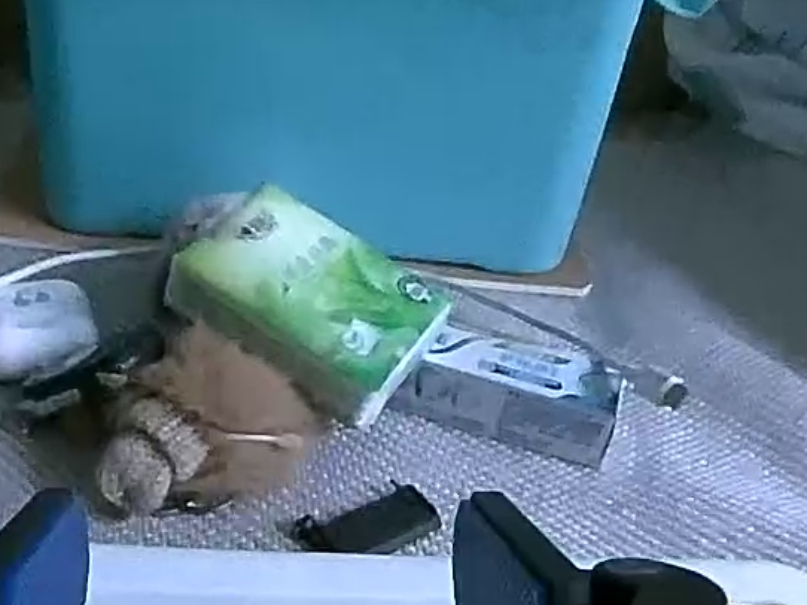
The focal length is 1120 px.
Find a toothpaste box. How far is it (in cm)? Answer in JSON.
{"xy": [512, 400], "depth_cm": 35.3}
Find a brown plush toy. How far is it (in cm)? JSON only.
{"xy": [201, 420], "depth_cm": 31.0}
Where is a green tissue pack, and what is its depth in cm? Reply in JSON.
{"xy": [307, 295], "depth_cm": 33.3}
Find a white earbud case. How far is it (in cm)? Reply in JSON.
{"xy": [33, 324], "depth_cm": 36.8}
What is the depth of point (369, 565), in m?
0.282
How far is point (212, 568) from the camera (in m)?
0.277
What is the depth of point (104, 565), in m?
0.274
